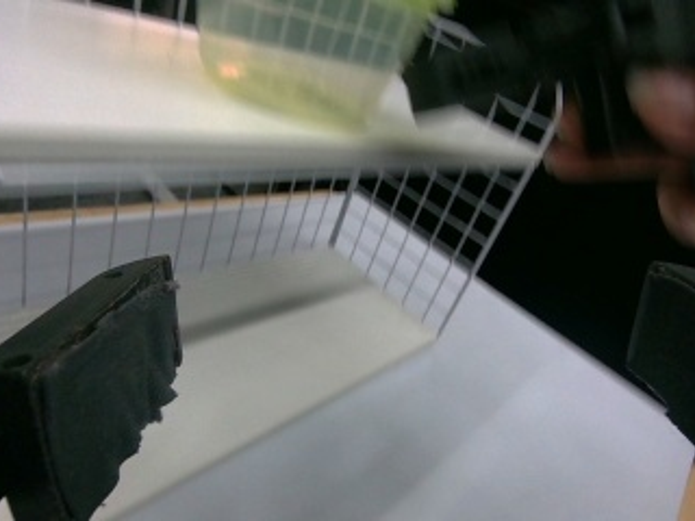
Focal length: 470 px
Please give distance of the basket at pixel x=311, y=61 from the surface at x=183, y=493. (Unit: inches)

I'd say 8.9 inches.

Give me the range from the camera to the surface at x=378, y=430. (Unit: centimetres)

Around 33.4 centimetres.

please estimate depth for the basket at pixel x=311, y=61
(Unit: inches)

That's 7.3 inches.

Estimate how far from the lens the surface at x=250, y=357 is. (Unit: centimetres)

The depth is 33.3 centimetres.

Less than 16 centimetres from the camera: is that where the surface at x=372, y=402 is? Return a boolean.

false

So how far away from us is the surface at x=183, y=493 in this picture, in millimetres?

The camera is 253 millimetres from the surface at x=183, y=493.

